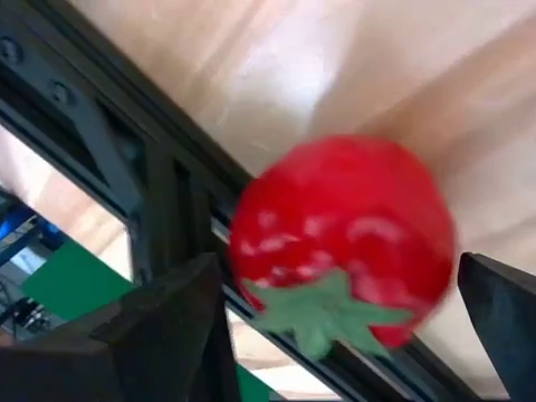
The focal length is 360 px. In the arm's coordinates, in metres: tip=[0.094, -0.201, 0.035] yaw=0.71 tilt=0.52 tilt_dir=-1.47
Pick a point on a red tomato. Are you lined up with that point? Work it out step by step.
Red tomato: pixel (338, 239)
Going straight down, the gripper lands at: (341, 267)
Gap right in the image ≈ 0.001 m
Gap up in the image ≈ 0.023 m
Image right, in the arm's axes = (cos(yaw), sin(yaw)) = (cos(0.71), sin(0.71)) = (0.758, 0.652)
Image up, in the arm's axes = (-sin(yaw), cos(yaw)) = (-0.652, 0.758)
Move = gap right * image right + gap up * image up = 0.001 * (0.758, 0.652) + 0.023 * (-0.652, 0.758) = (-0.014, 0.018) m
Target = tip + move = (0.094, -0.201) + (-0.014, 0.018) = (0.080, -0.183) m
Distance to move = sqrt((-0.014)^2 + 0.018^2) = 0.023 m
Lined up (within 0.02 m)? 0.023 >= 0.02, so no
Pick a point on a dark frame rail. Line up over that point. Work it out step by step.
Dark frame rail: pixel (127, 168)
Going straight down, the gripper lands at: (341, 267)
Gap right in the image ≈ -0.084 m
Gap up in the image ≈ 0.009 m
Image right, in the arm's axes = (cos(yaw), sin(yaw)) = (cos(0.71), sin(0.71)) = (0.758, 0.652)
Image up, in the arm's axes = (-sin(yaw), cos(yaw)) = (-0.652, 0.758)
Move = gap right * image right + gap up * image up = -0.084 * (0.758, 0.652) + 0.009 * (-0.652, 0.758) = (-0.070, -0.048) m
Target = tip + move = (0.094, -0.201) + (-0.070, -0.048) = (0.024, -0.249) m
Distance to move = sqrt((-0.070)^2 + (-0.048)^2) = 0.085 m
Lined up before moving (within 0.02 m)? 0.085 >= 0.02, so no
